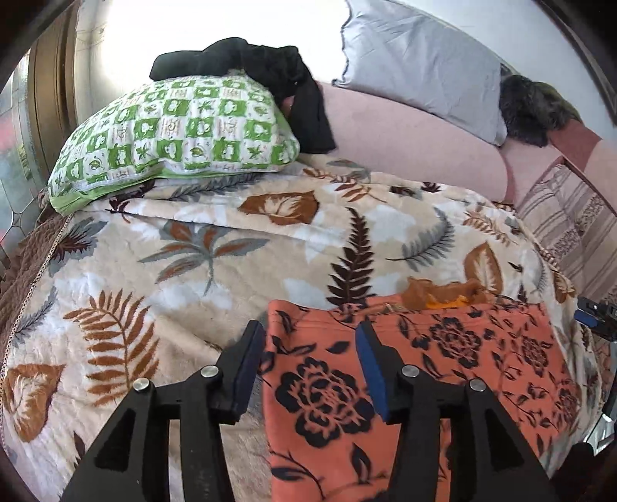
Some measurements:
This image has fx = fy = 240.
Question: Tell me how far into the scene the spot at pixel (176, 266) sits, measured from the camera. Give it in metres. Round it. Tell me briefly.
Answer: Seen from the camera, the spot at pixel (176, 266) lies at a depth of 0.26 m.

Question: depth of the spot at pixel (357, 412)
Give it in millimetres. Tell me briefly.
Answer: Along the camera's viewing axis, the spot at pixel (357, 412) is 163 mm out.

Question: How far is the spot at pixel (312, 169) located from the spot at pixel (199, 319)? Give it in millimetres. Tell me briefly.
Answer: Going straight from the spot at pixel (312, 169) to the spot at pixel (199, 319) covers 372 mm.

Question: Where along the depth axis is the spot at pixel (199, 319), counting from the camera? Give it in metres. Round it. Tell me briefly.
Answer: The spot at pixel (199, 319) sits 0.22 m from the camera.

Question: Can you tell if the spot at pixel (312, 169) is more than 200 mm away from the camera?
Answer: Yes.

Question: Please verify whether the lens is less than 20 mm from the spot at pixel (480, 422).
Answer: No.

